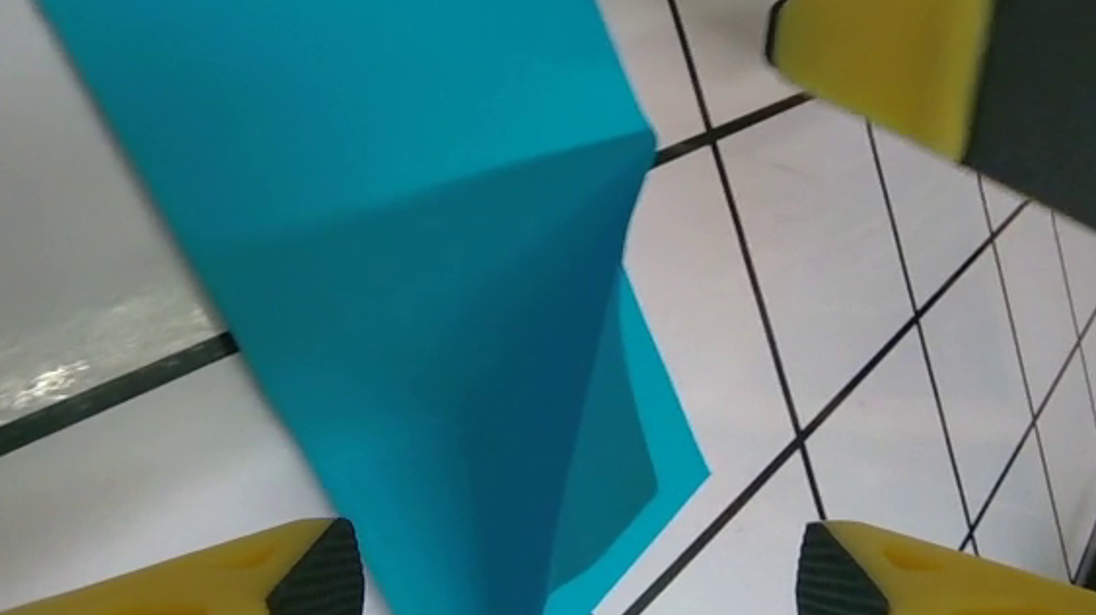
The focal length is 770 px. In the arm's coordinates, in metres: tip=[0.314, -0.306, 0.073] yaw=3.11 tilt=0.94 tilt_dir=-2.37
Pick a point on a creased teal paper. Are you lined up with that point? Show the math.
Creased teal paper: pixel (324, 12)
Spot straight below the gripper: (335, 502)
Gap right in the picture ~ -0.009 m
Gap up in the picture ~ 0.092 m
Picture right, in the arm's axes = (cos(yaw), sin(yaw)) = (cos(3.11), sin(3.11)) = (-1.000, 0.032)
Picture up, in the arm's axes = (-sin(yaw), cos(yaw)) = (-0.032, -1.000)
Move = gap right * picture right + gap up * picture up = -0.009 * (-1.000, 0.032) + 0.092 * (-0.032, -1.000) = (0.006, -0.092) m
New position = tip + move = (0.314, -0.306) + (0.006, -0.092) = (0.320, -0.398) m
Distance to move = sqrt(0.006**2 + (-0.092)**2) = 0.092 m
Lined up (within 0.02 m)? 0.092 >= 0.02, so no
